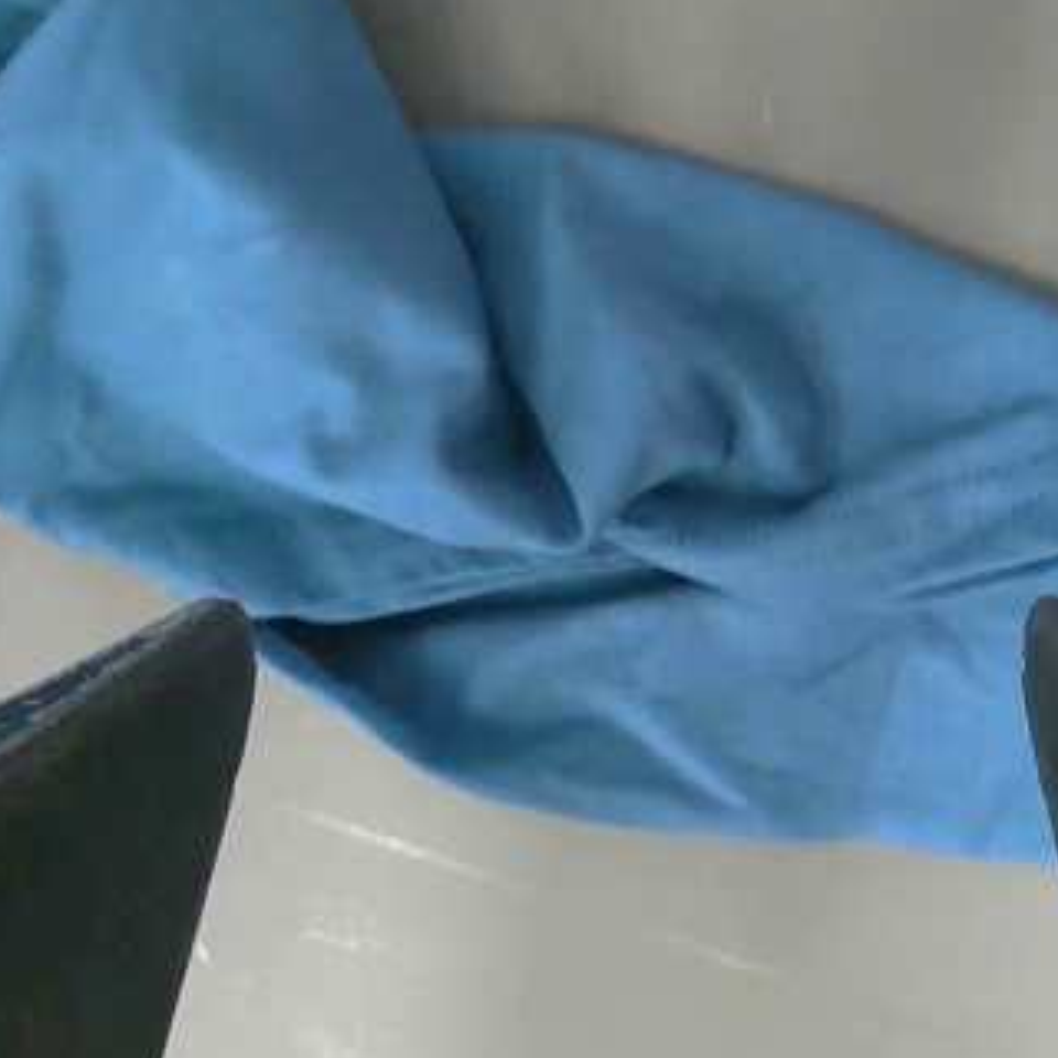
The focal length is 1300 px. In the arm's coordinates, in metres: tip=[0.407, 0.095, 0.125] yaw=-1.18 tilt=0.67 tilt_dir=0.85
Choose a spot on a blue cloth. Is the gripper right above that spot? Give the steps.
Blue cloth: pixel (656, 487)
Where the gripper would land: (817, 418)
Error right in the image ≈ -0.029 m
Error up in the image ≈ -0.014 m
Image right, in the arm's axes = (cos(yaw), sin(yaw)) = (cos(-1.18), sin(-1.18)) = (0.381, -0.925)
Image up, in the arm's axes = (-sin(yaw), cos(yaw)) = (0.925, 0.381)
Move = error right × image right + error up × image up = -0.029 × (0.381, -0.925) + (-0.014) × (0.925, 0.381) = (-0.024, 0.021) m
Goal = tip + move = (0.407, 0.095) + (-0.024, 0.021) = (0.383, 0.116) m
Length of the move = √((-0.024)² + 0.021²) = 0.032 m
Lined up (within 0.02 m)? 0.032 ≥ 0.02, so no
